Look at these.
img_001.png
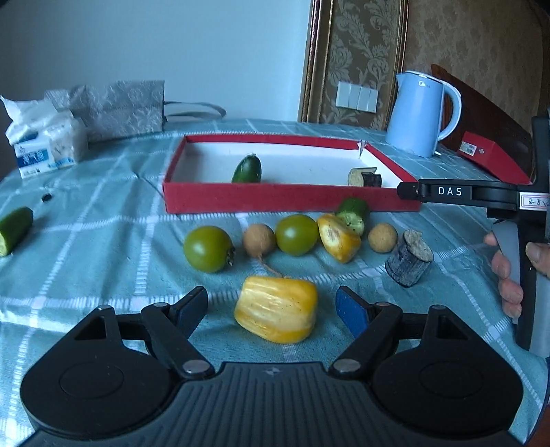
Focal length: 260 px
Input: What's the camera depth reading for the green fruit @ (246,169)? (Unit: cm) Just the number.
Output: 27.5
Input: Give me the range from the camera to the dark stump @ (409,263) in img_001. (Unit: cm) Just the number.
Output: 18.0
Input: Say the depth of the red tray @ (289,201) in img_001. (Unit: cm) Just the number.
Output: 25.8
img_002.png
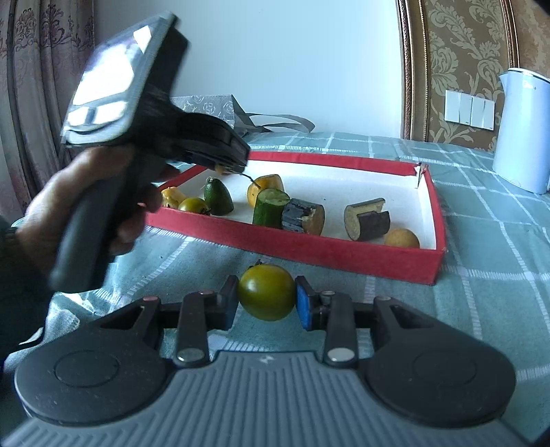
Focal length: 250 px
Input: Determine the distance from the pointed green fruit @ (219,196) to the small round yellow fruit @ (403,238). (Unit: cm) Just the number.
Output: 19.1
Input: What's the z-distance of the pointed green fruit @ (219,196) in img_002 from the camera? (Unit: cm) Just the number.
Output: 27.9
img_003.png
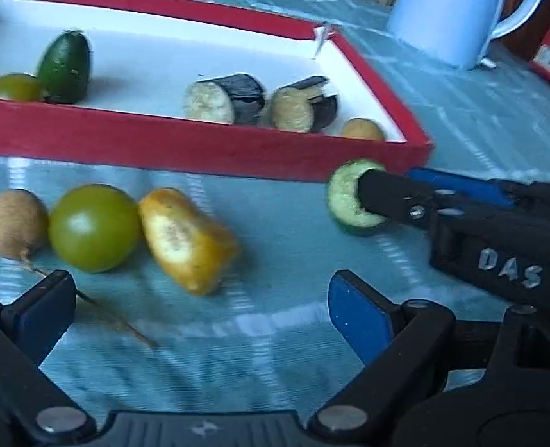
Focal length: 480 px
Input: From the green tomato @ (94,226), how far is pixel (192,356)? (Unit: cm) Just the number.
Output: 5.8
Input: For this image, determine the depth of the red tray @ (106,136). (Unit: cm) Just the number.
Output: 21.0
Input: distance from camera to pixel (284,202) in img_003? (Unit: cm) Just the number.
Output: 25.1
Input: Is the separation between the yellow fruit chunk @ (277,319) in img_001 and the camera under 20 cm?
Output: Yes
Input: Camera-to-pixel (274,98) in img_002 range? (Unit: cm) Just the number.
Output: 76.0
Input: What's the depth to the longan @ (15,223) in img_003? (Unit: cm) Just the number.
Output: 15.5
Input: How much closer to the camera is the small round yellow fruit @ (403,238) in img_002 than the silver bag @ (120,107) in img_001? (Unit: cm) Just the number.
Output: 24.0
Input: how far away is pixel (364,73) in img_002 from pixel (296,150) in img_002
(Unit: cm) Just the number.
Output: 39.3
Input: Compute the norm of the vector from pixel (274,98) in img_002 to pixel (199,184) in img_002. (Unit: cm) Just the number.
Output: 53.1
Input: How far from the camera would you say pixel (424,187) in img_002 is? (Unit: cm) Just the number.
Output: 26.9
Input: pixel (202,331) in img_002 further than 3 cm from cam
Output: Yes
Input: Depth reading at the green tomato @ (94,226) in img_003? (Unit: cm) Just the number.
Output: 16.2
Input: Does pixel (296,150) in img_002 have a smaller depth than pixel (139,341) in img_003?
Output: No
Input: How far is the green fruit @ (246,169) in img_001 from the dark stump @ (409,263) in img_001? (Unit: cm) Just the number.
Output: 18.9
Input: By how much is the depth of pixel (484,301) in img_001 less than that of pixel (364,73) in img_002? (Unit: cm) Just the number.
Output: 44.8
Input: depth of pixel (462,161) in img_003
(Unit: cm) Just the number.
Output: 37.2
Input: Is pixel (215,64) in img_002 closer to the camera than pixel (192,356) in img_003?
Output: No
